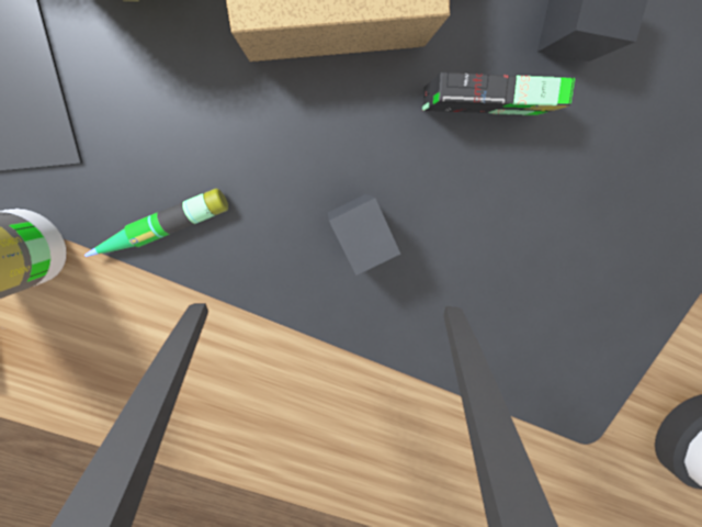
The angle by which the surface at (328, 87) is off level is 0°.
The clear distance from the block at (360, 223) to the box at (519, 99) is 0.069 m.
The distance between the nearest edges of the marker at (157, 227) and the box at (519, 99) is 0.152 m.
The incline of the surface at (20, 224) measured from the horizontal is 90°.
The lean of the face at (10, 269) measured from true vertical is 0°.
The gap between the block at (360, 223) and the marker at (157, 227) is 0.070 m.
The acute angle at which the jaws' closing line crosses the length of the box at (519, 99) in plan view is 0°.
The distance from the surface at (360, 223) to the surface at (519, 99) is 0.124 m.
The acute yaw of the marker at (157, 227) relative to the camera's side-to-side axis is 22°.
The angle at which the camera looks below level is 75°.
